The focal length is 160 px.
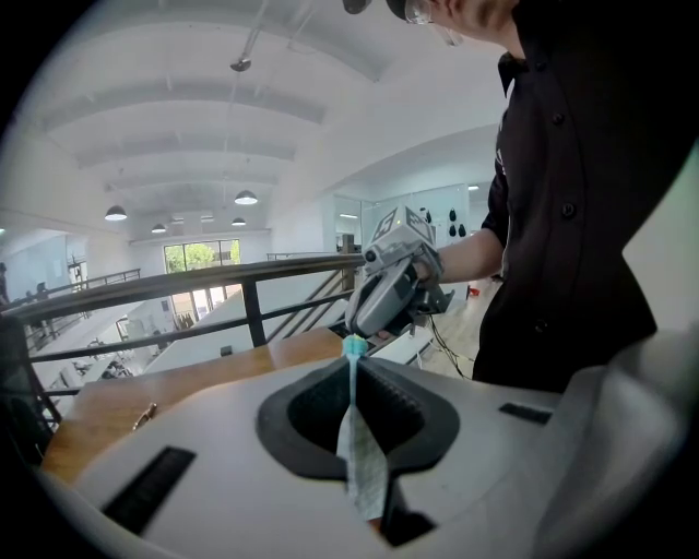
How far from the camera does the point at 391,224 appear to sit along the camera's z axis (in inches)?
8.30

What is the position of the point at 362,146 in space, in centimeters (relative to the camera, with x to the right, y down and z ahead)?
(18.3, -184.1, 195.7)

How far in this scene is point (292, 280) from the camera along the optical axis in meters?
2.17

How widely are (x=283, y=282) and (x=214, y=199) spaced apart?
4.69 m

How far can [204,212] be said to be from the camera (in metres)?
3.97

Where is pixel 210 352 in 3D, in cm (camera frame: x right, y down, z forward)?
(-174.4, 95.2, 158.1)

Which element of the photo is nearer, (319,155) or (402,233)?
(402,233)

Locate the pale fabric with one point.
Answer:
(360,464)

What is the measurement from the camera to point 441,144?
1.32 m

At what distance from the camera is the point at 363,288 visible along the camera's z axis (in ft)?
0.70

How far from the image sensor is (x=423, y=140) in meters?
1.33

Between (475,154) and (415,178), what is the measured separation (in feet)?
4.59

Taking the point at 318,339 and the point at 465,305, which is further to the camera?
the point at 465,305

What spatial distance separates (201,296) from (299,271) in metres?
7.16

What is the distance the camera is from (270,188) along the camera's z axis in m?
4.81

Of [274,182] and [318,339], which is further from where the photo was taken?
[274,182]

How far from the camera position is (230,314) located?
175.1 centimetres

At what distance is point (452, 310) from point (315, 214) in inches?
136.48
